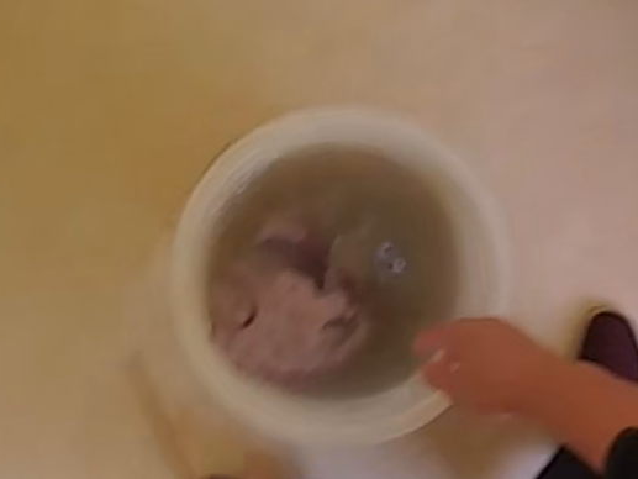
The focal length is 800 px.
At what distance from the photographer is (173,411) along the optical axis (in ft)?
3.499

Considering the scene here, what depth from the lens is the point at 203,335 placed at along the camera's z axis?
75.9 centimetres

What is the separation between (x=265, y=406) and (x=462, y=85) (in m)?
0.594

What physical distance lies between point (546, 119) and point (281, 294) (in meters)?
0.542

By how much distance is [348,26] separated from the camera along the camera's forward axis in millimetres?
1164

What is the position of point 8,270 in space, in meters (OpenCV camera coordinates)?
(-0.373, 0.038, 0.956)

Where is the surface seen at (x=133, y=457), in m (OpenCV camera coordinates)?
(-0.238, 0.280, 1.027)

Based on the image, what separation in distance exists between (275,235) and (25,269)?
1.191 ft

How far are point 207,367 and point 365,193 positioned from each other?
0.764 feet

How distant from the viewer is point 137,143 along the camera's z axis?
106.1cm

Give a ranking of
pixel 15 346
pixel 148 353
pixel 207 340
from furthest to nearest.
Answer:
pixel 148 353 > pixel 15 346 > pixel 207 340

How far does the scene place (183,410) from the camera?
107.2cm

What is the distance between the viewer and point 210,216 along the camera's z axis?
76.3 centimetres

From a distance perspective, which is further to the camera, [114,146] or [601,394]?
[114,146]

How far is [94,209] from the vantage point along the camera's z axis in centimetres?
102.8

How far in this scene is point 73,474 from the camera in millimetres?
978

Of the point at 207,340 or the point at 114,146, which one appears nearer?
the point at 207,340

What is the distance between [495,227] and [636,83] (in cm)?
45.7

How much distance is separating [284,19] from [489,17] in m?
0.295

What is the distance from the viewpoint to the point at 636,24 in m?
1.093

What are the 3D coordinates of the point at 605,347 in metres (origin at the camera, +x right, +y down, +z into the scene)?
(0.364, 0.137, 1.020)

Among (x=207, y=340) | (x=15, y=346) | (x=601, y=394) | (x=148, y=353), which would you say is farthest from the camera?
(x=148, y=353)

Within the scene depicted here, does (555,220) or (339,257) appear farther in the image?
(555,220)
